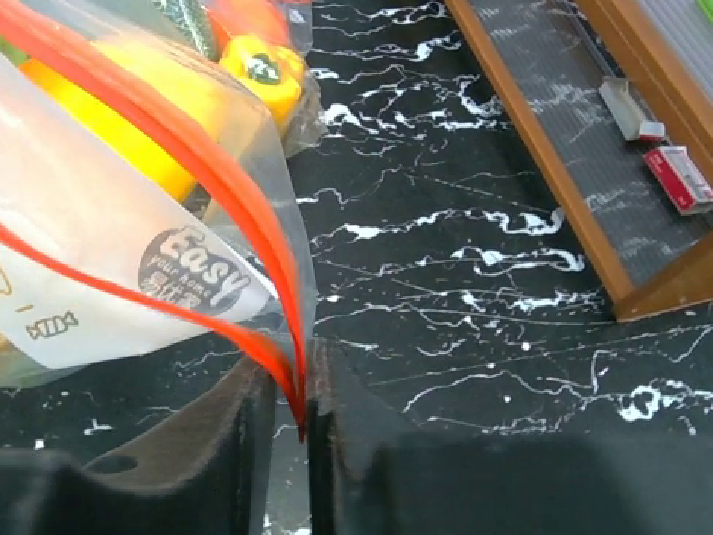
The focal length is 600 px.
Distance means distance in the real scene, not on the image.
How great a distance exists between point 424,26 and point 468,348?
1.196 ft

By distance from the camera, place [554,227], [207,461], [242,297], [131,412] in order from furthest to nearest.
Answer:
[554,227] → [131,412] → [242,297] → [207,461]

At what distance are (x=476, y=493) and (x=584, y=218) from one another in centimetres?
52.3

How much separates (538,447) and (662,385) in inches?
19.86

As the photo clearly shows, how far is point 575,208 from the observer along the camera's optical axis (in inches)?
20.50

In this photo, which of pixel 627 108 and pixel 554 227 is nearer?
pixel 554 227

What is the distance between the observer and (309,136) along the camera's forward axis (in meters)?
0.470

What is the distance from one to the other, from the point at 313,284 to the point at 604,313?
0.247m

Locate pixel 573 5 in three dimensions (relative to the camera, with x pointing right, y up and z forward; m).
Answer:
(0.254, 0.307, 0.717)

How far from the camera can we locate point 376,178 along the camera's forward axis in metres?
0.516

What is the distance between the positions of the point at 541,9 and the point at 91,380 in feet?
2.042

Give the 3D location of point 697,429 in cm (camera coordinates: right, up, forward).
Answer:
(25.9, -12.4, 46.3)

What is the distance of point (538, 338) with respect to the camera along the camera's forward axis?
0.472 m

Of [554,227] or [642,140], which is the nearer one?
[554,227]

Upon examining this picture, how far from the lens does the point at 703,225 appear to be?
57.5 centimetres

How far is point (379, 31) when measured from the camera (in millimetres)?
618

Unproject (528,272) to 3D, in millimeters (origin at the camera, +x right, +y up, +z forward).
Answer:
(141, -5, 502)

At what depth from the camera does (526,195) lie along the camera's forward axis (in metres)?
0.547

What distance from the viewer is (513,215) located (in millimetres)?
531

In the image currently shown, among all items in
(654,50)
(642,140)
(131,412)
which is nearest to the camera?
(131,412)

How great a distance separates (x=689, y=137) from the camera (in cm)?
59.4

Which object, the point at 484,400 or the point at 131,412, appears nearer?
the point at 131,412

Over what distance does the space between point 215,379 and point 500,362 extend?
8.31 inches
